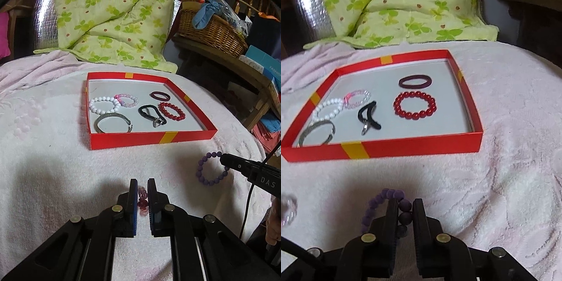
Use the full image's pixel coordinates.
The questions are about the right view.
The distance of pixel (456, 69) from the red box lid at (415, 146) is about nineteen centimetres.
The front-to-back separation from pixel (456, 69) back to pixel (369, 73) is seven centimetres.
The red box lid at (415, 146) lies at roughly nineteen centimetres from the camera.
